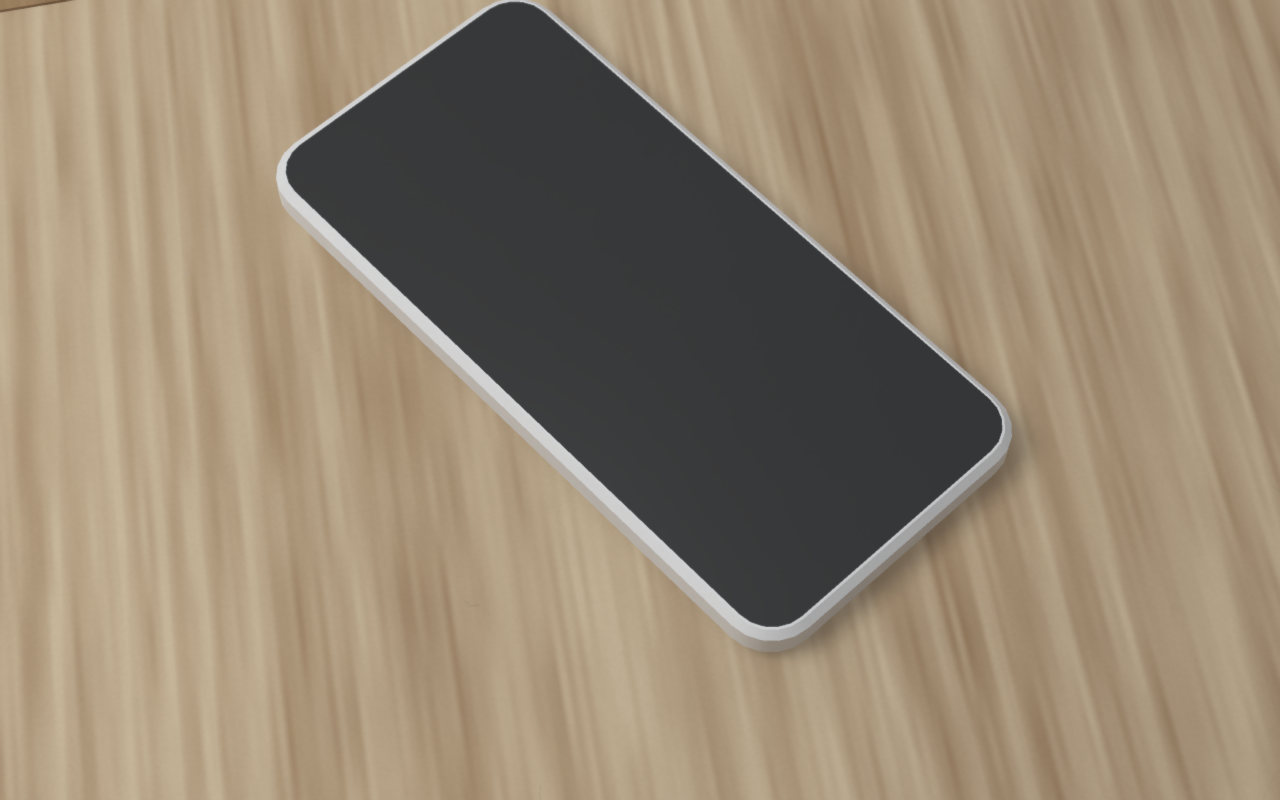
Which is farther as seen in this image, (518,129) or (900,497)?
(518,129)

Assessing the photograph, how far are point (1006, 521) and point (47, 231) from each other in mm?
199

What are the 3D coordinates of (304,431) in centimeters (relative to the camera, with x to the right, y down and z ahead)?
(-6.5, 0.6, 50.9)

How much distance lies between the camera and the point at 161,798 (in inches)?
18.55

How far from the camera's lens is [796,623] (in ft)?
1.581

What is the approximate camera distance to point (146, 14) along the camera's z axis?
55.9 centimetres

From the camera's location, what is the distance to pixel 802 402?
505 millimetres

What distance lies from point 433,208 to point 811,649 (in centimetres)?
11.8

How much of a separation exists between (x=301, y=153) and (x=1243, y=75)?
19.8 centimetres

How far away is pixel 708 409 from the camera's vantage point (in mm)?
504

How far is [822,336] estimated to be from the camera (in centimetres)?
51.2

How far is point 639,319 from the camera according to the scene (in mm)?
513

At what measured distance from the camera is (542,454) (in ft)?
1.656

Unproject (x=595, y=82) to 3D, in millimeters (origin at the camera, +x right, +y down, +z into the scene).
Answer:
(-9, -65, 542)

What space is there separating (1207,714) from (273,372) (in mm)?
189

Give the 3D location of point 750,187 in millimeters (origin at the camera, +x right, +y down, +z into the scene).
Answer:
(22, -43, 530)

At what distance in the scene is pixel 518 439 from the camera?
0.509 meters

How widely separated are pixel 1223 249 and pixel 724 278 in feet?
0.337

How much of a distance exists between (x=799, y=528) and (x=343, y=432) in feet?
0.297
